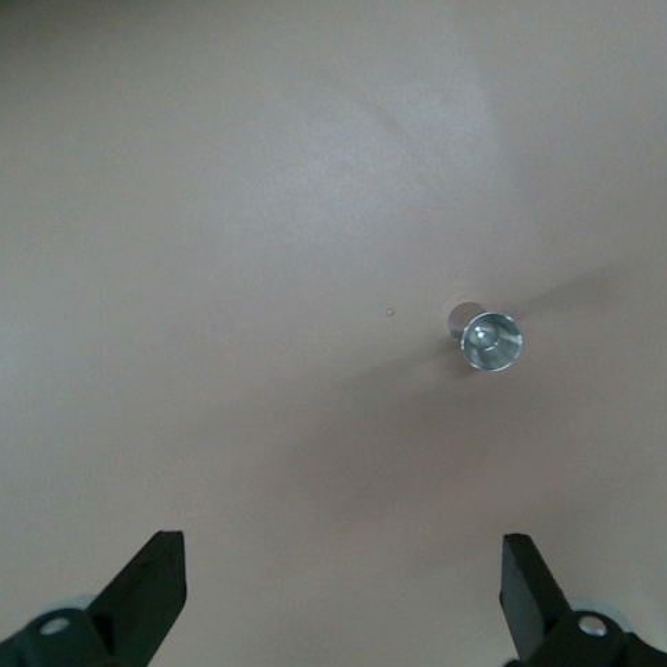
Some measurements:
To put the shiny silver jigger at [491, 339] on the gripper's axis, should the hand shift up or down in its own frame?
up
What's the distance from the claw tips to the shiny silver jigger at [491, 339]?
0.303 m
